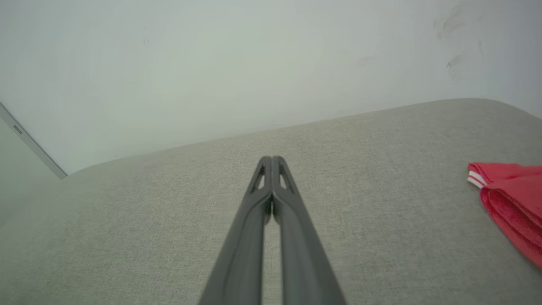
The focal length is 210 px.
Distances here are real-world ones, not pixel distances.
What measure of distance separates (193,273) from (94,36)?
68.5 centimetres

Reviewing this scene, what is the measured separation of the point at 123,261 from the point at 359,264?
0.878ft

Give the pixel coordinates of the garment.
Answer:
[510,199]

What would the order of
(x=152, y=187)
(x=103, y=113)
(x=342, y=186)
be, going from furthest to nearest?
(x=103, y=113)
(x=152, y=187)
(x=342, y=186)

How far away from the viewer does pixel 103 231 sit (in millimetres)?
296

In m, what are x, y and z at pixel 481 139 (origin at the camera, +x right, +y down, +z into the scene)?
(0.286, -0.014, 0.267)

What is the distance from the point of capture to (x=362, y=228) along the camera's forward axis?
20.3cm

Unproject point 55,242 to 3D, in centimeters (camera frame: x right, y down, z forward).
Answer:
(-33.6, 14.5, 30.6)

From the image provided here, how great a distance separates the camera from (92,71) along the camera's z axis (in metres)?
0.60

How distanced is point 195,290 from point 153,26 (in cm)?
59.6

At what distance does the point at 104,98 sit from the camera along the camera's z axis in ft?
2.13

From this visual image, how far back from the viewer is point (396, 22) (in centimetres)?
45.7

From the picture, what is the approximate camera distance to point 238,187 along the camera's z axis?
0.30m

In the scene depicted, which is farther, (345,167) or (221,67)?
(221,67)

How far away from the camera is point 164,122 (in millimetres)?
669

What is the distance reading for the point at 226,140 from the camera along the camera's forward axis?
468 mm

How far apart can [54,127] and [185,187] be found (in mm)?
797

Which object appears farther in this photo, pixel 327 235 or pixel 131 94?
pixel 131 94
